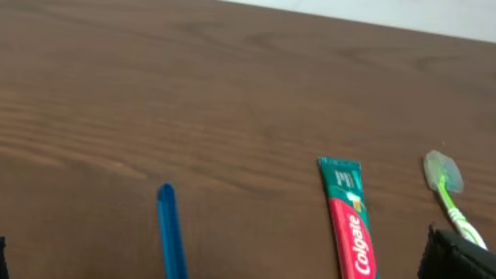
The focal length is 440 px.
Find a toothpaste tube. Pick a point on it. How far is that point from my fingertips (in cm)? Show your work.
Where the fingertips would meet: pixel (202, 255), depth: about 9.5 cm
Toothpaste tube: pixel (341, 172), depth: about 33.7 cm
Ahead = object depth - fingertip depth = 33.7 - 9.5 = 24.2 cm
Right of the fingertips: about 10.6 cm
Down from the fingertips: about 2.1 cm
Distance = sqrt(ahead^2 + right^2 + down^2) = sqrt(24.2^2 + 10.6^2 + 2.1^2) = 26.5 cm
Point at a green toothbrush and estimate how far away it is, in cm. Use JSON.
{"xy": [445, 180], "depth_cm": 34.7}
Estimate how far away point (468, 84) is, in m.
0.51
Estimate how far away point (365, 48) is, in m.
0.54
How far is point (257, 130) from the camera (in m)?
0.39
